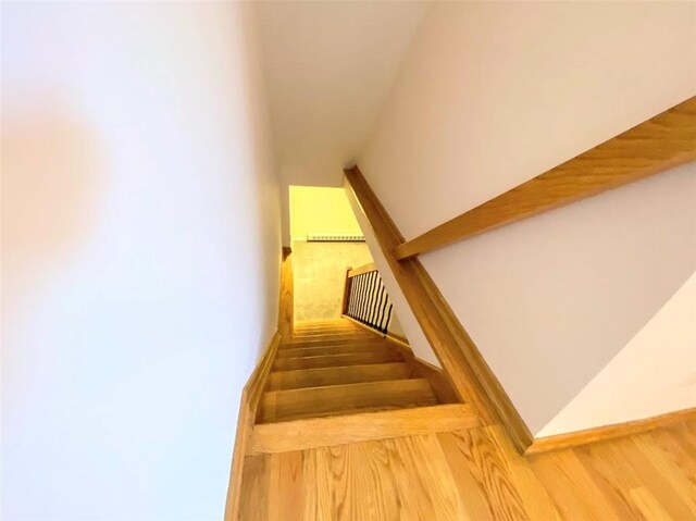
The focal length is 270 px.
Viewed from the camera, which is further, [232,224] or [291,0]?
[291,0]

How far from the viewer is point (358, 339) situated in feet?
8.75

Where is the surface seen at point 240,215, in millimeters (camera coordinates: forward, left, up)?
(935, 368, 153)

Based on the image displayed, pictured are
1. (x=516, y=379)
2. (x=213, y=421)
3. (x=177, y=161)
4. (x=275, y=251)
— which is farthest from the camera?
(x=275, y=251)

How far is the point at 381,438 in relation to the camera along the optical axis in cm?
91

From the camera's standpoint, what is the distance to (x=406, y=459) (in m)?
0.86

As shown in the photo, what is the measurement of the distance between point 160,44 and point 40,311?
1.28 ft

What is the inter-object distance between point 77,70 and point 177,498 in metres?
0.58

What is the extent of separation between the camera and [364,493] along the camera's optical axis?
0.77 m

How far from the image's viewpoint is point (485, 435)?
3.10 ft

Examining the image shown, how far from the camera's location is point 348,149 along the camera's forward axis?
8.78 ft

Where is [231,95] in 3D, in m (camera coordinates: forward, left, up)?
(0.79, 0.34, 0.48)

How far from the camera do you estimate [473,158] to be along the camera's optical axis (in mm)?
1130

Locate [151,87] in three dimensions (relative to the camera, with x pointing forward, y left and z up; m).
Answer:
(0.37, 0.27, 0.24)

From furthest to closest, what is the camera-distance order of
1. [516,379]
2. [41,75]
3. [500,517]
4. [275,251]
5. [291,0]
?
[275,251], [291,0], [516,379], [500,517], [41,75]

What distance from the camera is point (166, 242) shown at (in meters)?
0.42

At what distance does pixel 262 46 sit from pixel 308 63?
0.95ft

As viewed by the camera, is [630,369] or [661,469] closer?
[630,369]

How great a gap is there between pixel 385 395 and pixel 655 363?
2.89 feet

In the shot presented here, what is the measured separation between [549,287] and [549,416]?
39 cm

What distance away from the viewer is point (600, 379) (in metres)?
0.71

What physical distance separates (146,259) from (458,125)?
4.27 feet
